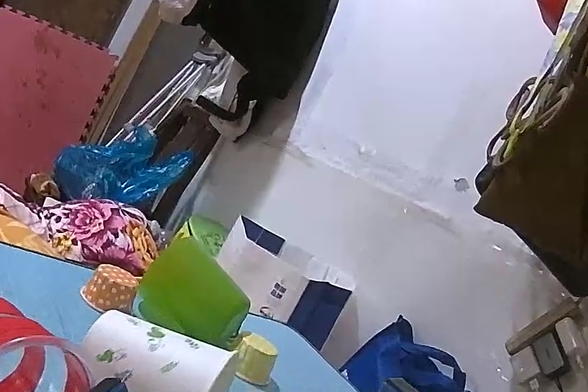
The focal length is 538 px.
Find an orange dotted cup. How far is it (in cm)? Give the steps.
Position in the image: (109, 289)
Edge pixels: (87, 280), (133, 299)
Span in pixels = sqrt((133 - 87)^2 + (299 - 280)^2) = 50 px
Physical span: about 4.1 cm
Depth = focal length * physical span / span in pixels = 538 * 4.1 / 50 = 44.1 cm
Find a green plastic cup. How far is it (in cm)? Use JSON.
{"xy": [193, 292], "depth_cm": 45.0}
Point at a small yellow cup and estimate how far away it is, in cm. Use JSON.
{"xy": [257, 356], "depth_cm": 44.4}
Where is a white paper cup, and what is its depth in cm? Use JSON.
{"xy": [160, 378], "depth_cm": 28.6}
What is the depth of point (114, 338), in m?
0.298
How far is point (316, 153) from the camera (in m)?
1.338
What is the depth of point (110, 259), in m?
1.241
